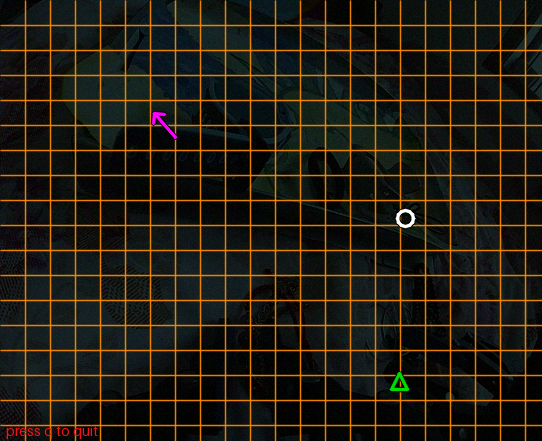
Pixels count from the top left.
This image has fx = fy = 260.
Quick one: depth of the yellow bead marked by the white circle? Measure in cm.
22.3
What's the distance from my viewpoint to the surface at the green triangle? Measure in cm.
12.9
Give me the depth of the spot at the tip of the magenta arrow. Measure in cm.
12.9
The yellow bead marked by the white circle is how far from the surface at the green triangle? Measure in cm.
14.5
